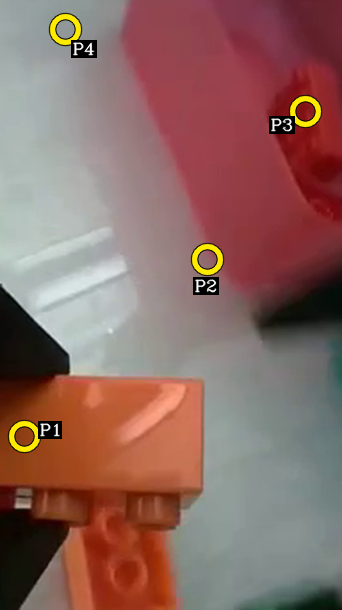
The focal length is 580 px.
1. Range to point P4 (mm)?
310 mm
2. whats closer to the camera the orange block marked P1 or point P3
the orange block marked P1
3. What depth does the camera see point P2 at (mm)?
287 mm
